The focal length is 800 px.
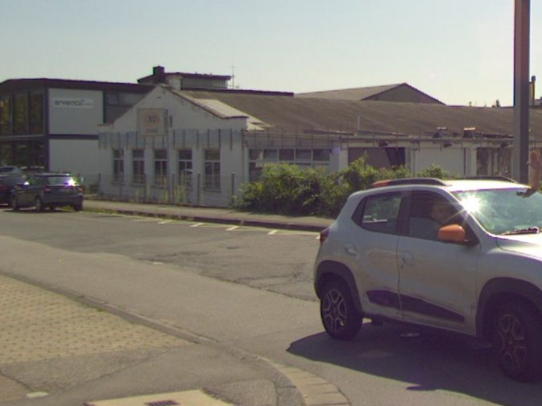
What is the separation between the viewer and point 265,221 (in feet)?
72.2

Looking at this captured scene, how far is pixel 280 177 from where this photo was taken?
25.1m

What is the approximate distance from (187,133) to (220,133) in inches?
132

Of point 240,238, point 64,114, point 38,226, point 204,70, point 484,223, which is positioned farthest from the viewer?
point 204,70

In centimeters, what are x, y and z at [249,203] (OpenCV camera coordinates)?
(-65, -2, 2655)

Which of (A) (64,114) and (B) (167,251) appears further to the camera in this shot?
(A) (64,114)

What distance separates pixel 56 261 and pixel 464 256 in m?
9.84

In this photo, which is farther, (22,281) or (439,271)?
(22,281)

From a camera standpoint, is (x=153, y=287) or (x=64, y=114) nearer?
(x=153, y=287)

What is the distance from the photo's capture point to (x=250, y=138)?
36219 millimetres

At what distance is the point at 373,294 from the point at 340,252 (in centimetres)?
59

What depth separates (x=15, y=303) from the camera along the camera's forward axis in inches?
377

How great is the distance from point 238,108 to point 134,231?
21.4 metres

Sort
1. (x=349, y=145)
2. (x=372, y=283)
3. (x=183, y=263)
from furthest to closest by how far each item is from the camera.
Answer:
(x=349, y=145), (x=183, y=263), (x=372, y=283)

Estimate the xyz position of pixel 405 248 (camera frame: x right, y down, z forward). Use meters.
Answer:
(1.18, 0.38, 6.90)

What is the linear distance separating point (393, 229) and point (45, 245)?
11960mm

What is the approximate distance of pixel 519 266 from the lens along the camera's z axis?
5.69m

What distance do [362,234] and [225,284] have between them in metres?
4.14

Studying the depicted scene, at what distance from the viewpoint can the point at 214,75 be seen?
7134 centimetres

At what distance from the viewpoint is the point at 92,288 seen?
11.5 m

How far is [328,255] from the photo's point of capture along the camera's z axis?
790cm

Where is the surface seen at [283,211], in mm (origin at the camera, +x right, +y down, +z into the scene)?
(393, 232, 23224)

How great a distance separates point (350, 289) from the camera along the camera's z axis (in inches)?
300
